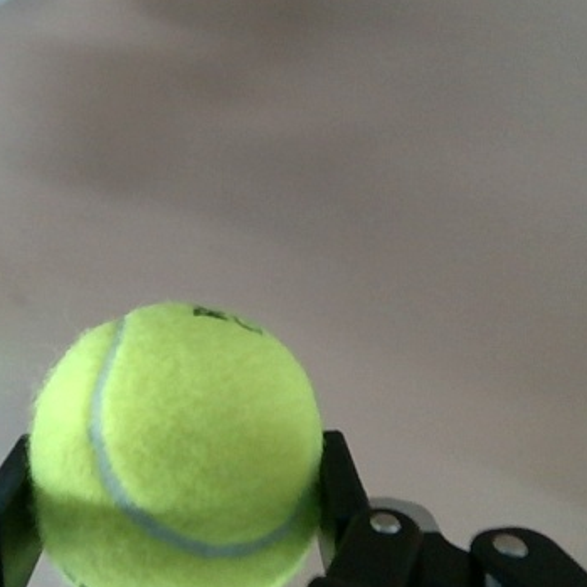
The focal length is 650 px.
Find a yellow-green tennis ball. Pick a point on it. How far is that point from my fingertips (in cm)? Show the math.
Where the fingertips would meet: at (181, 458), depth: about 16.4 cm
Yellow-green tennis ball: at (177, 429), depth: about 11.7 cm
Forward = object depth - fingertip depth = 11.7 - 16.4 = -4.7 cm
Right of the fingertips: about 0.2 cm
Down from the fingertips: about -2.2 cm
Straight-line distance = sqrt(forward^2 + right^2 + down^2) = sqrt((-4.7)^2 + 0.2^2 + (-2.2)^2) = 5.2 cm
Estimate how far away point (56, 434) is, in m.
0.123
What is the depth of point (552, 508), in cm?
45.8
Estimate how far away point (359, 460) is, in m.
0.526
